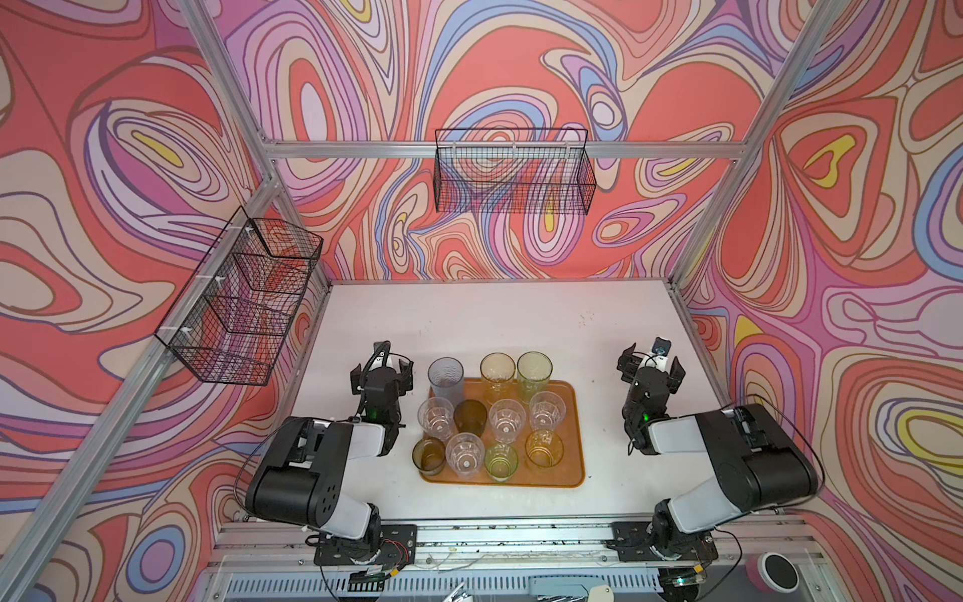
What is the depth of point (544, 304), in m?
1.240
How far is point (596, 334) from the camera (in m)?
1.135
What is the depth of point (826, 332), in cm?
71.5
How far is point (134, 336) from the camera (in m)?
0.594
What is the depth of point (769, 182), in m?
0.860
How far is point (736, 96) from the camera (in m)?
0.837
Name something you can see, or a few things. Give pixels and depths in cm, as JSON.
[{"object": "clear glass", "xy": [547, 410], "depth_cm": 91.6}, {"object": "tall olive textured glass", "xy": [470, 415], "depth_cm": 85.3}, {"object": "clear faceted glass", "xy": [435, 417], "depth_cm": 91.3}, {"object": "tall clear glass", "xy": [507, 419], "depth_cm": 91.4}, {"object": "pale green glass", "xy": [502, 462], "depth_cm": 85.5}, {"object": "short amber textured glass", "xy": [429, 454], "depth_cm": 85.5}]
